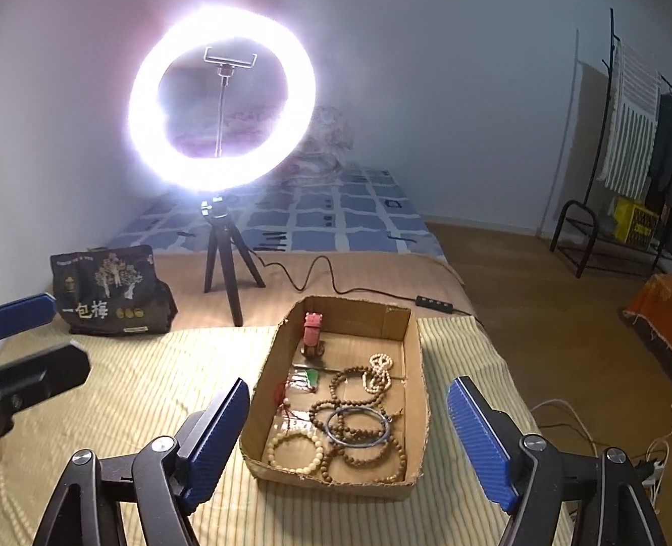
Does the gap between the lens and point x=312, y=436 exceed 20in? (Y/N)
N
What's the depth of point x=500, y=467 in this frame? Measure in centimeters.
about 6cm
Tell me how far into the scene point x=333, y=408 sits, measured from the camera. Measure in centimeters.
about 35cm
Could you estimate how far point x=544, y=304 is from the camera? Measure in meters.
about 1.14m
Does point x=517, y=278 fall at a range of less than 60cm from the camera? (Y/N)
N
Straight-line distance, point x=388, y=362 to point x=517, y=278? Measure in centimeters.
about 123cm
